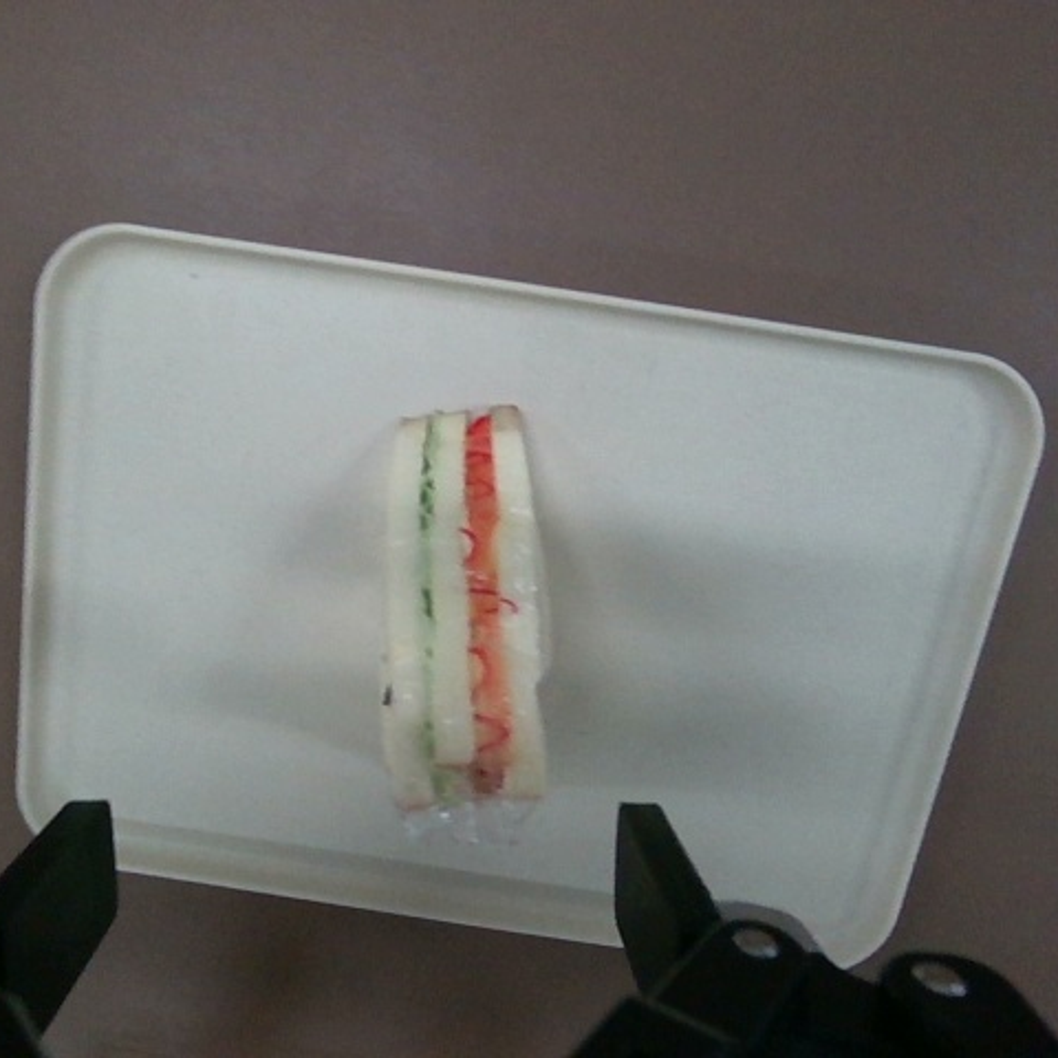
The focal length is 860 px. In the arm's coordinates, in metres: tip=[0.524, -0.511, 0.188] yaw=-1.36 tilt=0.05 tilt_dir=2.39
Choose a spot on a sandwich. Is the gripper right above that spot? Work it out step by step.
Sandwich: at (472, 629)
Where the gripper would land: (409, 638)
Offset right in the image ≈ 0.019 m
Offset up in the image ≈ 0.003 m
Image right, in the arm's axes = (cos(yaw), sin(yaw)) = (cos(-1.36), sin(-1.36)) = (0.209, -0.978)
Image up, in the arm's axes = (-sin(yaw), cos(yaw)) = (0.978, 0.209)
Move = offset right · image right + offset up · image up = 0.019 · (0.209, -0.978) + 0.003 · (0.978, 0.209) = (0.007, -0.018) m
New position = tip + move = (0.524, -0.511) + (0.007, -0.018) = (0.531, -0.529) m
Distance to move = √(0.007² + (-0.018)²) = 0.019 m
Lined up (within 0.02 m)? 0.019 < 0.02, so yes
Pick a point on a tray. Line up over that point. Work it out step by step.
Tray: at (761, 532)
Where the gripper would land: (409, 638)
Offset right in the image ≈ 0.133 m
Offset up in the image ≈ 0.020 m
Image right, in the arm's axes = (cos(yaw), sin(yaw)) = (cos(-1.36), sin(-1.36)) = (0.209, -0.978)
Image up, in the arm's axes = (-sin(yaw), cos(yaw)) = (0.978, 0.209)
Move = offset right · image right + offset up · image up = 0.133 · (0.209, -0.978) + 0.020 · (0.978, 0.209) = (0.047, -0.126) m
New position = tip + move = (0.524, -0.511) + (0.047, -0.126) = (0.571, -0.637) m
Distance to move = √(0.047² + (-0.126)²) = 0.134 m
Lined up before moving (within 0.02 m)? 0.134 ≥ 0.02, so no
